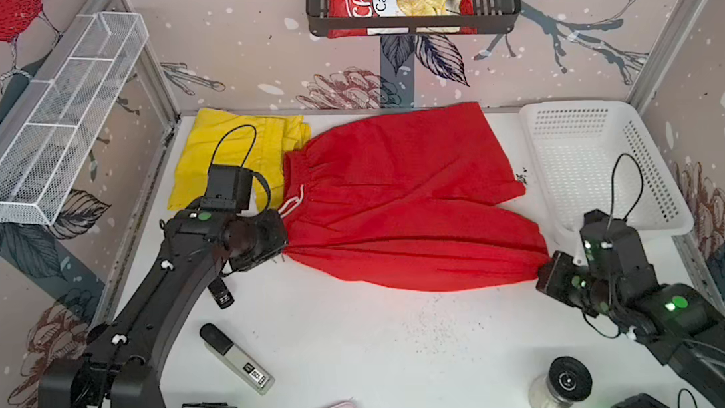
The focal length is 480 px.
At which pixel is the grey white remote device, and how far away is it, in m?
(254, 375), 0.798 m
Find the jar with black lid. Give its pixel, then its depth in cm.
(566, 381), 71.3 cm
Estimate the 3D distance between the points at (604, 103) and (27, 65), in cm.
115.4
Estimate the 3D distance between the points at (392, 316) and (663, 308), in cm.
48.5
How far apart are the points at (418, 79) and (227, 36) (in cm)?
47.1
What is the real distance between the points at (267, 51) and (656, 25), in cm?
90.3
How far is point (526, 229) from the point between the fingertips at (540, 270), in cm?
13.7
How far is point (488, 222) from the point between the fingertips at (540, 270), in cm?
14.5
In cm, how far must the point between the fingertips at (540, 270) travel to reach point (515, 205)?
26.1
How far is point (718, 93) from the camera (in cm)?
96.1
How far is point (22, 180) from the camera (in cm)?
71.3
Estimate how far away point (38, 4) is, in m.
0.831
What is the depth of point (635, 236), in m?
0.594
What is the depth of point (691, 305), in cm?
54.1
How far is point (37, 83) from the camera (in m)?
0.786
